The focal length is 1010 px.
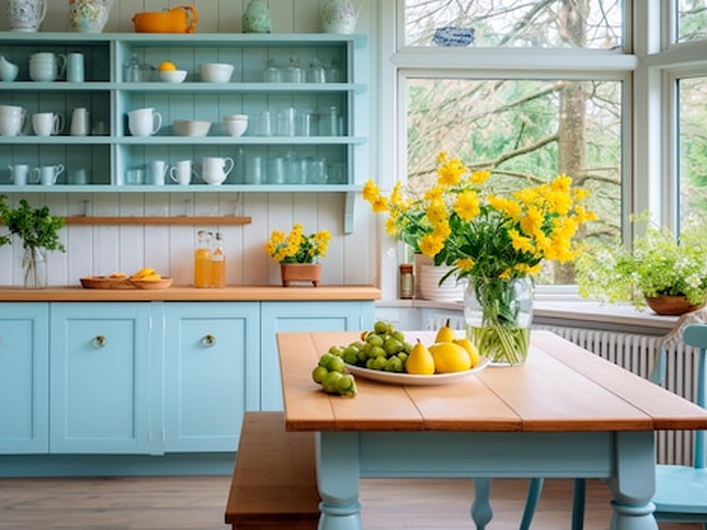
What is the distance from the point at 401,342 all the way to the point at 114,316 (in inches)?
88.3

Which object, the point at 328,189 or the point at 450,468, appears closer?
the point at 450,468

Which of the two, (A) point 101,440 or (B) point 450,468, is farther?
(A) point 101,440

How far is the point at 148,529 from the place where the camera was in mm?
3751

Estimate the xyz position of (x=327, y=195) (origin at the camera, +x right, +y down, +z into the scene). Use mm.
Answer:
(-131, -343, 4968)

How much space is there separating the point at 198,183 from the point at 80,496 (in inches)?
61.6

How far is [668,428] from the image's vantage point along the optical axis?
200 centimetres

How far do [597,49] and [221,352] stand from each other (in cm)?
231

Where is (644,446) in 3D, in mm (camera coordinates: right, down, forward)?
(598, 373, 2076)

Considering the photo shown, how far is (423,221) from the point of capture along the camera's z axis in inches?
176

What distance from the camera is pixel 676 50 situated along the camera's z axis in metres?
4.54

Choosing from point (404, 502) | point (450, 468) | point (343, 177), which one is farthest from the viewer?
point (343, 177)

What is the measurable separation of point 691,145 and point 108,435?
2941 millimetres

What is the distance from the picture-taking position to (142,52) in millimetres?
4871

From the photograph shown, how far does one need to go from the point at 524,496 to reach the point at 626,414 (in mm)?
2245

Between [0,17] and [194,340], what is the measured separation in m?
1.87

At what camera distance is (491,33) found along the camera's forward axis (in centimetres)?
493

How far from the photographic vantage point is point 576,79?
4924 millimetres

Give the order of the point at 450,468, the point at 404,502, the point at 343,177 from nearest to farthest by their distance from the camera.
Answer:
the point at 450,468
the point at 404,502
the point at 343,177

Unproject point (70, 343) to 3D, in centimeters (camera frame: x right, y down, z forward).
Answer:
(-125, 35, 442)

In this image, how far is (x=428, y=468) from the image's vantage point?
2.09 m

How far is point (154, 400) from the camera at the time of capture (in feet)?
14.6
